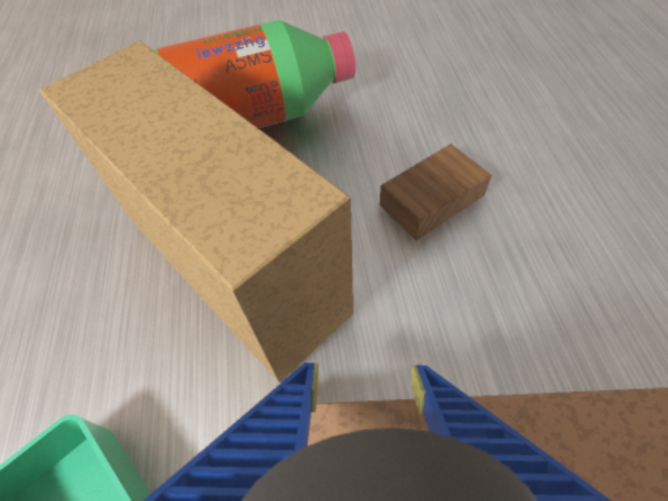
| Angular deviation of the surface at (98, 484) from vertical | 90° |
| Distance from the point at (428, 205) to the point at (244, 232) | 4.9 in |
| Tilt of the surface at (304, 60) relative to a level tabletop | 57° |
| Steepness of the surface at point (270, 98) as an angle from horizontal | 81° |
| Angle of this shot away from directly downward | 34° |
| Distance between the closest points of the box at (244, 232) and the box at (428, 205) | 2.2 in |
